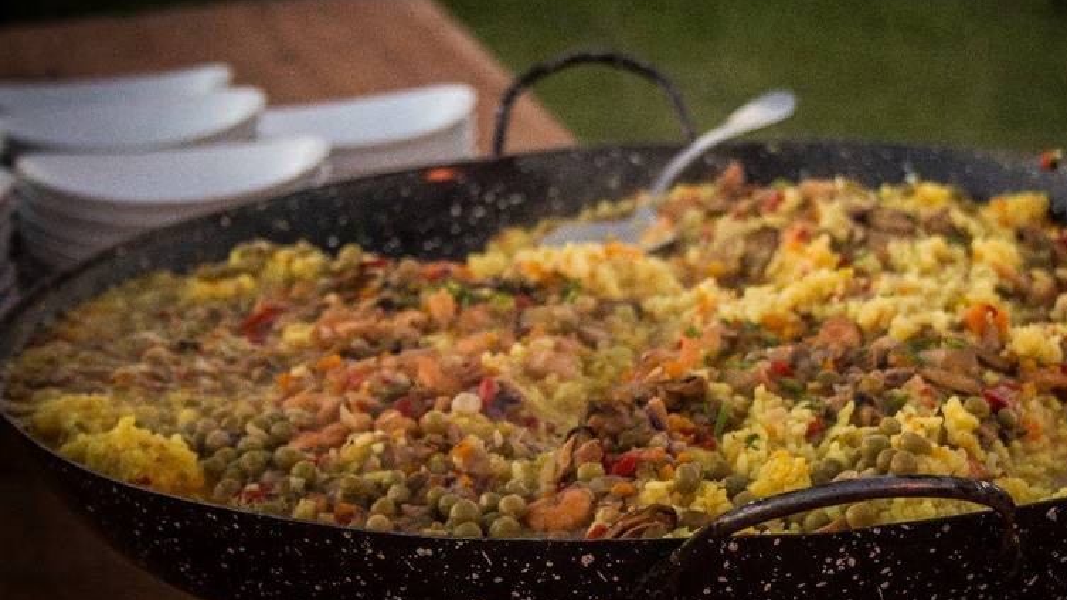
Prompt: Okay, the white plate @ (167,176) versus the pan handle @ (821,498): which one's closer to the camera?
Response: Depth-wise, of the white plate @ (167,176) and the pan handle @ (821,498), the nearer is the pan handle.

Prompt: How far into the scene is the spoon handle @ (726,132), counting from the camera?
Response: As far as I can tell, the spoon handle @ (726,132) is 1.54 meters from the camera.

